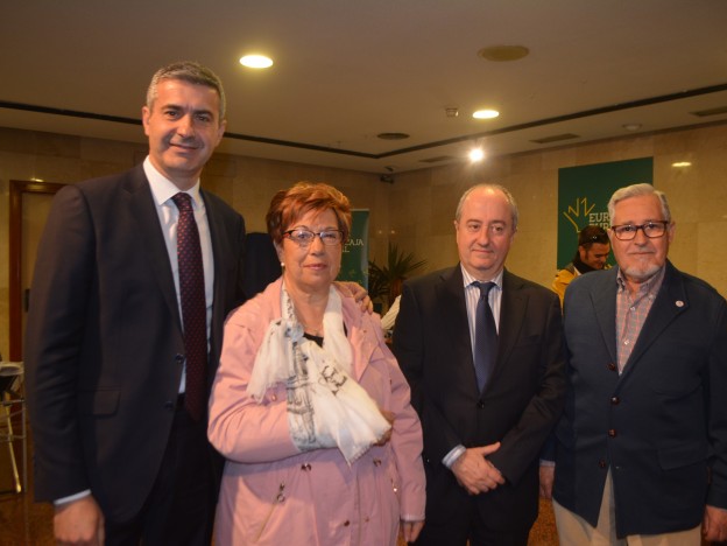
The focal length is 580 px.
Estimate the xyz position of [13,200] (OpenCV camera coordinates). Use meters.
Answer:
(-4.33, -0.90, 7.19)

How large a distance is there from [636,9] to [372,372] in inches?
121

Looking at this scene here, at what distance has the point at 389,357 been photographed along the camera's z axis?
72.9 inches

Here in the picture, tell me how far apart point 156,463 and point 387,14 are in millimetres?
3030

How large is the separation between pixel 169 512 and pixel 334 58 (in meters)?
3.64

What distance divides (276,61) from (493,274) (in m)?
3.08

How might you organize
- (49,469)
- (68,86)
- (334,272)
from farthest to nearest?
1. (68,86)
2. (334,272)
3. (49,469)

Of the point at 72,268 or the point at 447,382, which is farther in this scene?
the point at 447,382

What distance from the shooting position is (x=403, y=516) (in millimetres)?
1829

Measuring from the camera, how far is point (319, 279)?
1736 millimetres

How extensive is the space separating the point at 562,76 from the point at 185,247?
413 centimetres

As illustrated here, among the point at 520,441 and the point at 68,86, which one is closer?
the point at 520,441

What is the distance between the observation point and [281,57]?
4.42 meters

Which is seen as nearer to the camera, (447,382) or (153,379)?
(153,379)

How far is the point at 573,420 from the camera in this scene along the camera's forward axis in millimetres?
2127

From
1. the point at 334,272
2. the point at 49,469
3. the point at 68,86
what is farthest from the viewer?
the point at 68,86

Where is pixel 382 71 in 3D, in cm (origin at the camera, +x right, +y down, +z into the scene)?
(16, -165, 474)

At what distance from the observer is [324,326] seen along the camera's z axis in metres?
1.73

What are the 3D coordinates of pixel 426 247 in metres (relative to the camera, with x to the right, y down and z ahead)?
(1.11, -0.43, 10.00)

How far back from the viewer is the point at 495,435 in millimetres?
2076

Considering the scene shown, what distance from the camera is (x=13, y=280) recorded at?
7.23 metres

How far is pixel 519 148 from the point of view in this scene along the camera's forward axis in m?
8.01

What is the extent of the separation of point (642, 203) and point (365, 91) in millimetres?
3673
